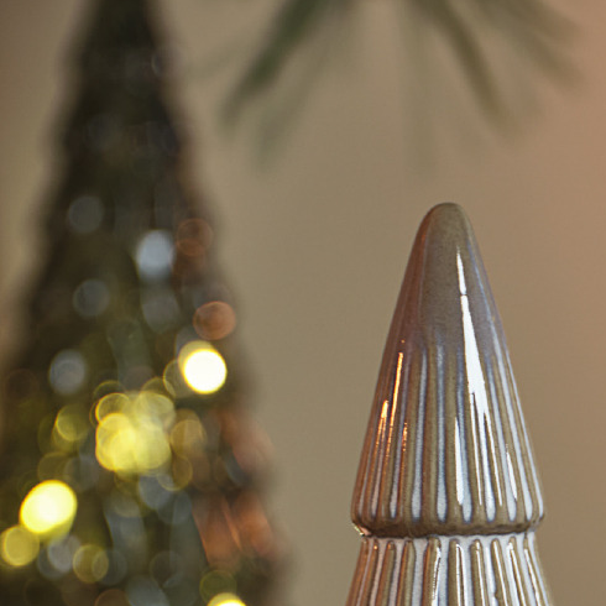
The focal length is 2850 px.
the pointed tip of ceramic tree @ x=445, y=402 estimated length:
5 cm
